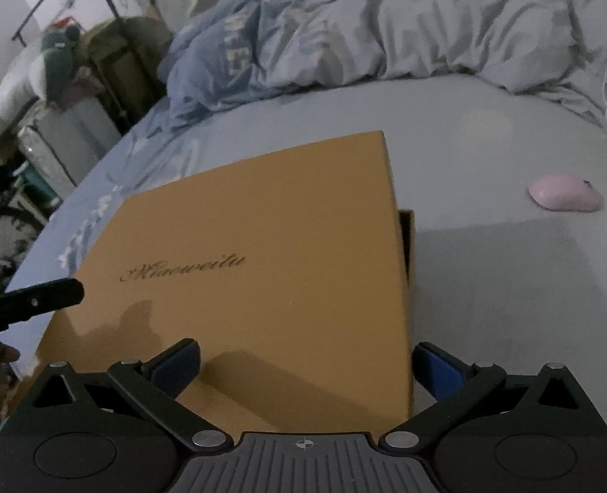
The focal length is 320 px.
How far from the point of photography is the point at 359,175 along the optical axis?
18.7 centimetres

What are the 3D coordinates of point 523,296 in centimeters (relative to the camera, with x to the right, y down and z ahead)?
(23.2, 5.0, 28.8)

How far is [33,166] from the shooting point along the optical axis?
1.163 m

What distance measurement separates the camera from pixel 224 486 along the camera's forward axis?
42 mm

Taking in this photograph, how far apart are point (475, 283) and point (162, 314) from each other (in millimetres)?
303

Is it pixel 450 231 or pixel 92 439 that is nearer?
pixel 92 439

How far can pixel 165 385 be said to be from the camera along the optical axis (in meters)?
0.096

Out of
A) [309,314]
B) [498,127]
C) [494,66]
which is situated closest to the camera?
[309,314]

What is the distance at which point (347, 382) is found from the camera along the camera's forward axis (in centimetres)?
10.9

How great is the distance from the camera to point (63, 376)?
2.61 inches

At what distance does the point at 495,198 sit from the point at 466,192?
4.1 centimetres

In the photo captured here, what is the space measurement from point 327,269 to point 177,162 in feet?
2.156

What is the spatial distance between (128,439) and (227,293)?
0.109 metres

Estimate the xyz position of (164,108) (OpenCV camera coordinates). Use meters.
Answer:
(-0.497, -0.504, 1.037)

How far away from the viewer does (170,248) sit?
0.654ft

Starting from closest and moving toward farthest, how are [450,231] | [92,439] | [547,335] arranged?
[92,439], [547,335], [450,231]

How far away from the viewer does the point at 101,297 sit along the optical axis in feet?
0.625

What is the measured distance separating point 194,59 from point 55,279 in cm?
66.7

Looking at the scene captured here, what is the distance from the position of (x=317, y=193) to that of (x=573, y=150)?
0.506 metres

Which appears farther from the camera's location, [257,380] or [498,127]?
[498,127]

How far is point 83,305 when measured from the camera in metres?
0.193

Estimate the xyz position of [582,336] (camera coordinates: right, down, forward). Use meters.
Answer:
(0.285, 0.086, 0.235)

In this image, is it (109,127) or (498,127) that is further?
(109,127)
